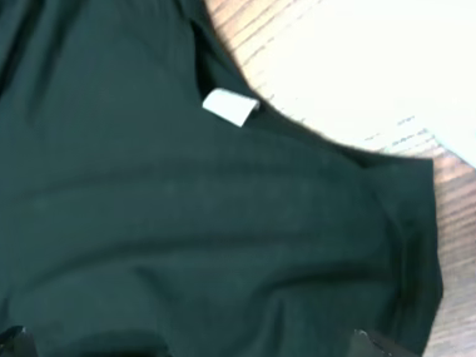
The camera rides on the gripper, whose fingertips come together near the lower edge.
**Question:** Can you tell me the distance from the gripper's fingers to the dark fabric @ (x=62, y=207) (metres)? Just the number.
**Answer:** 0.260

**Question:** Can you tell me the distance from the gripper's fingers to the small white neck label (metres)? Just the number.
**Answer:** 0.195

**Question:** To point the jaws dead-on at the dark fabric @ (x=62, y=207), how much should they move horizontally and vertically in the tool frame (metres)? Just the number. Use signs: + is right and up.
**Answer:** [-0.106, -0.071]

